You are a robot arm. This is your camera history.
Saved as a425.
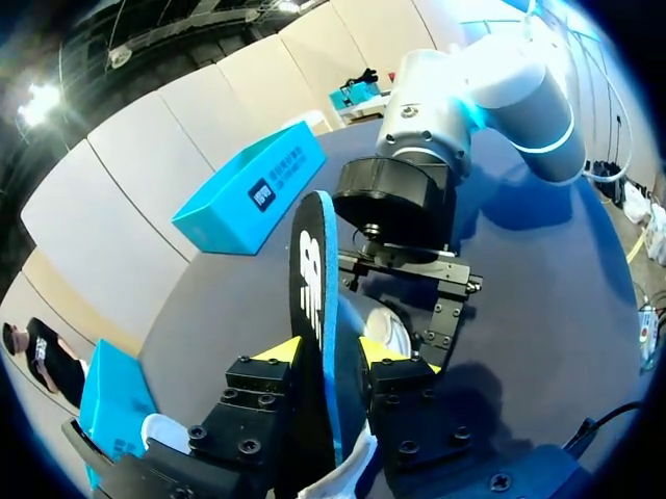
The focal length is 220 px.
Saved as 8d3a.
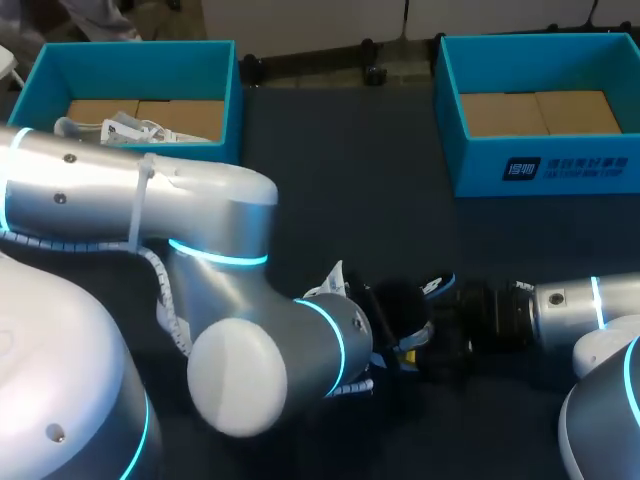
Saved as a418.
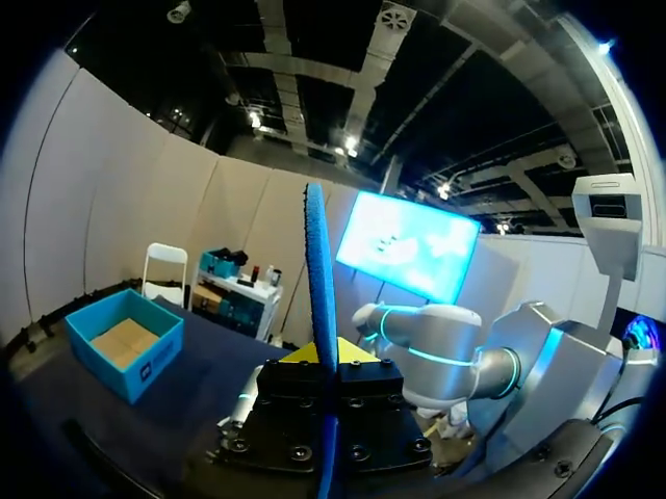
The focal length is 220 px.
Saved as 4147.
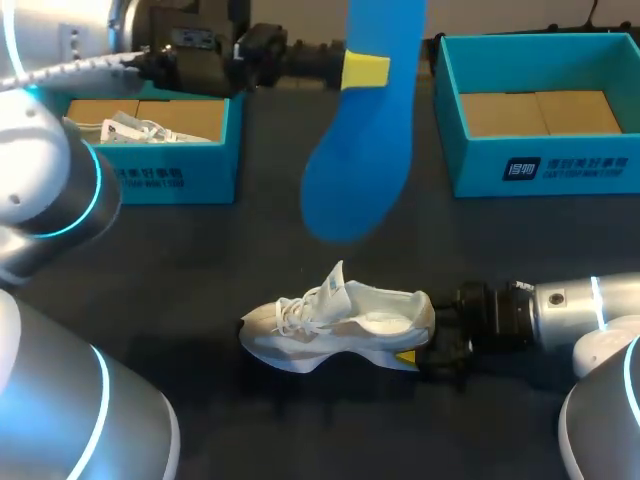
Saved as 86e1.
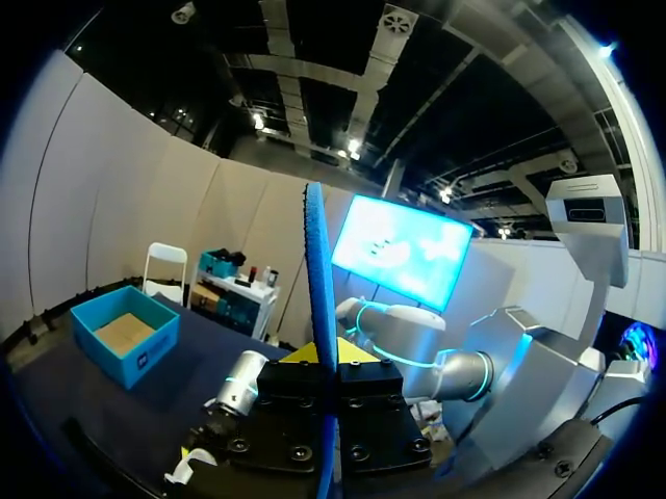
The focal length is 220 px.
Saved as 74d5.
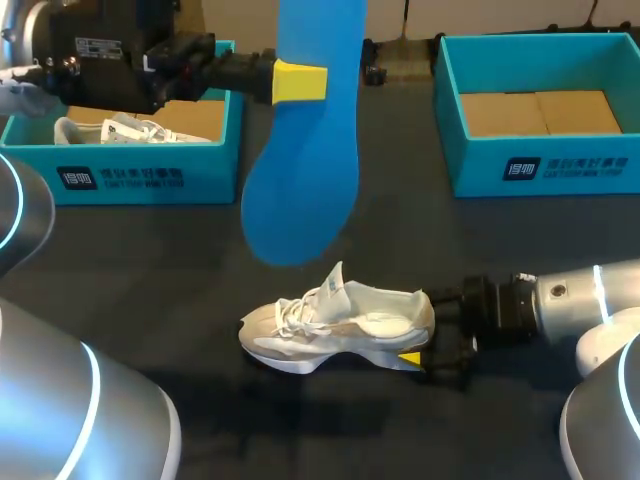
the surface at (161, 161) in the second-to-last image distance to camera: 174.3cm
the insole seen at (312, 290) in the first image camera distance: 10.6cm
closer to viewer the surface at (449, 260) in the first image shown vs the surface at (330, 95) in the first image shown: the surface at (449, 260) in the first image shown
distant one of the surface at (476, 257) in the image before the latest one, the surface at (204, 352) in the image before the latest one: the surface at (476, 257) in the image before the latest one
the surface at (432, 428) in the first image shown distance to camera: 4.8cm
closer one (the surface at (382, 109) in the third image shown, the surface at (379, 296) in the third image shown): the surface at (379, 296) in the third image shown
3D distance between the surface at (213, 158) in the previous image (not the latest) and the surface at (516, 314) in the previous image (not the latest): 314.8cm
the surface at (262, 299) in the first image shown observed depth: 32.9cm
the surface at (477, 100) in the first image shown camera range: 13.5cm
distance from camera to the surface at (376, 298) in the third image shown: 213.6cm
